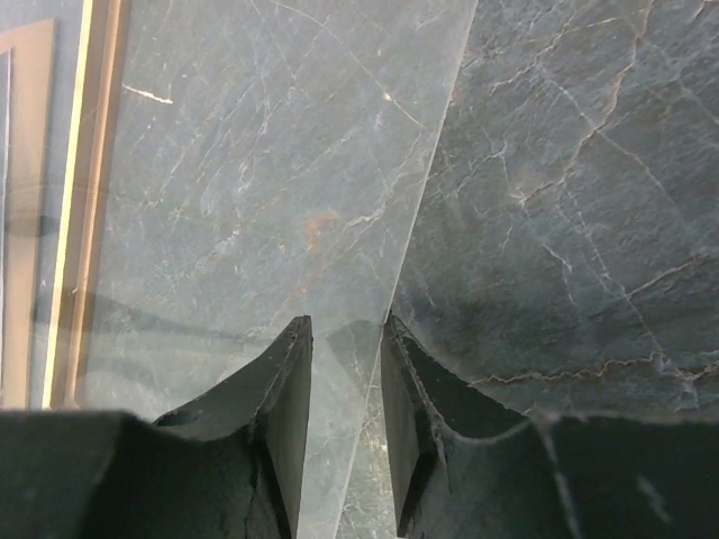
<question>Estimate the camera's range to the surface at (43, 328). Answer in m. No need to be exact.</question>
<answer>0.40</answer>
<question>Need depth of the surface at (21, 110) from the camera. Answer in m. No need to be exact.</question>
<answer>0.43</answer>
<question>How far would I have to move to get from the surface at (569, 253) to the surface at (560, 32) in a straight line in m? No need to be exact.</question>
<answer>0.06</answer>
<question>Camera distance of the surface at (569, 253) in m? No need to be exact.</question>
<answer>0.13</answer>
<question>From where this photo was taken, how far away is the surface at (679, 236) in m? No need to be exact.</question>
<answer>0.11</answer>
<question>Q: distance between the surface at (211, 74) and the surface at (319, 226) in m? No need to be exact.</question>
<answer>0.11</answer>
<question>The surface at (560, 32) vs the surface at (211, 74): is the first one nearer the camera? True or false?</question>
<answer>true</answer>
